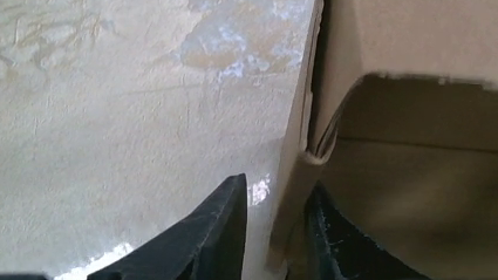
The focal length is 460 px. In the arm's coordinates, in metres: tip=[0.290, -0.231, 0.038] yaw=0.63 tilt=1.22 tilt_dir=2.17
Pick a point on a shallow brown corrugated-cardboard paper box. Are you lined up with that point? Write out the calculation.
Shallow brown corrugated-cardboard paper box: pixel (427, 57)
Where the gripper would land if it went straight down: (272, 203)
Gap right in the image ~ 0.022 m
Gap up in the image ~ 0.005 m
Image right, in the arm's axes = (cos(yaw), sin(yaw)) = (cos(0.63), sin(0.63)) = (0.808, 0.589)
Image up, in the arm's axes = (-sin(yaw), cos(yaw)) = (-0.589, 0.808)
Move = gap right * image right + gap up * image up = 0.022 * (0.808, 0.589) + 0.005 * (-0.589, 0.808) = (0.015, 0.017) m
Goal = tip + move = (0.290, -0.231) + (0.015, 0.017) = (0.305, -0.214) m
Length of the move = sqrt(0.015**2 + 0.017**2) = 0.023 m
Lined up (within 0.02 m)? 0.023 >= 0.02, so no
